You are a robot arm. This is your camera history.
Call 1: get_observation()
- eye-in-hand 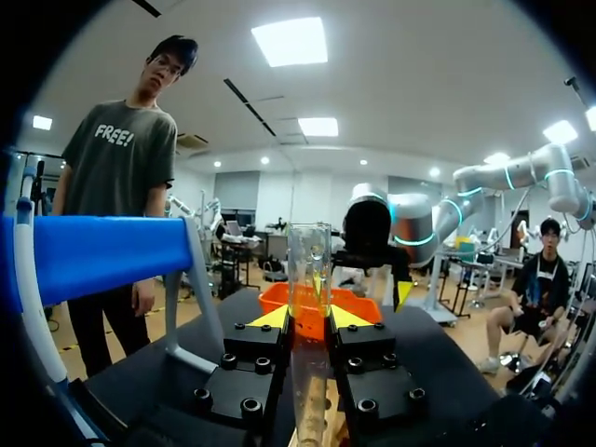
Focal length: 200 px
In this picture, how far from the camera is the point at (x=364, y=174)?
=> Around 16.7 feet
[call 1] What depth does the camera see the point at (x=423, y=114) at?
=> Around 6.6 feet
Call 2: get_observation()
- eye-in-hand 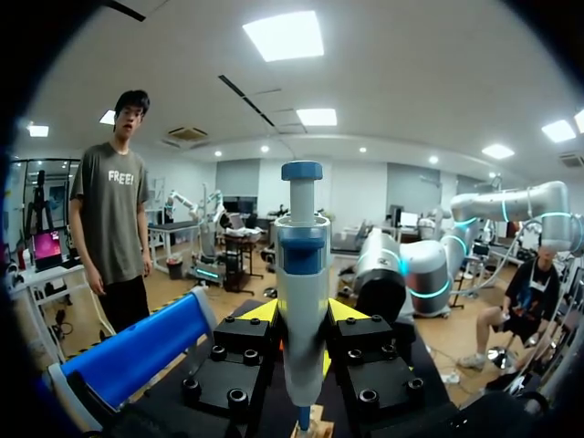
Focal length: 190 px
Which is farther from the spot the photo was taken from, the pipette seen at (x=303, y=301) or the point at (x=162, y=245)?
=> The point at (x=162, y=245)
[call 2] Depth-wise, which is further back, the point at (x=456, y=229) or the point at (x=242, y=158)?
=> The point at (x=242, y=158)
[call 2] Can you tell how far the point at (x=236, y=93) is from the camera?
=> Around 6.5 feet
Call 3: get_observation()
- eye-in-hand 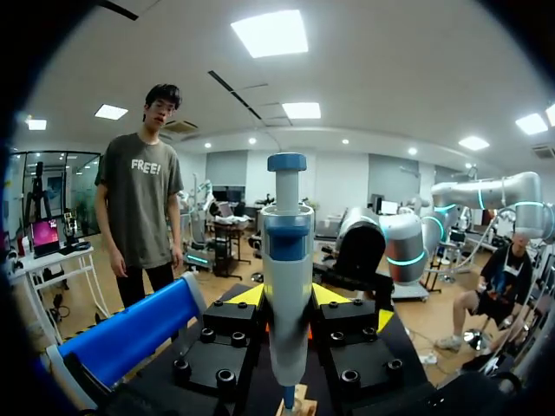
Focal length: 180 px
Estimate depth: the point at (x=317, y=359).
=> Around 1.2 feet
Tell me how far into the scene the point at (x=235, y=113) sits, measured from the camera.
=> Around 9.7 feet
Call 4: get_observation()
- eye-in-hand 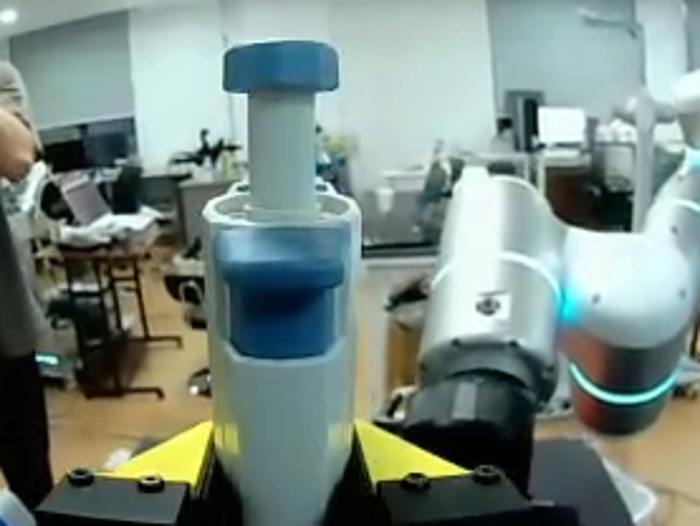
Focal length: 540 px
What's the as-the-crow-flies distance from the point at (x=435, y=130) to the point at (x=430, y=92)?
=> Around 1.2 feet
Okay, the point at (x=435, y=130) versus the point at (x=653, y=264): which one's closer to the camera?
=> The point at (x=653, y=264)
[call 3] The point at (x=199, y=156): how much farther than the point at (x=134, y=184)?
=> Around 16.9 feet
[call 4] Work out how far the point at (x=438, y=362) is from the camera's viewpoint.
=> Around 1.1 feet
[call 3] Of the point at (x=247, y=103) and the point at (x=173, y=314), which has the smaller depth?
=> The point at (x=173, y=314)
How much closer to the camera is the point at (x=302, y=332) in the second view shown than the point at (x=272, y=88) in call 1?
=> 5.8 feet
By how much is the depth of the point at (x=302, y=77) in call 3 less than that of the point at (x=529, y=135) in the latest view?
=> 10.3 feet
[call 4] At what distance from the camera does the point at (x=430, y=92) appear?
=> Around 16.5 feet
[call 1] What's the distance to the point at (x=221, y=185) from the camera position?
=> Around 18.6 feet
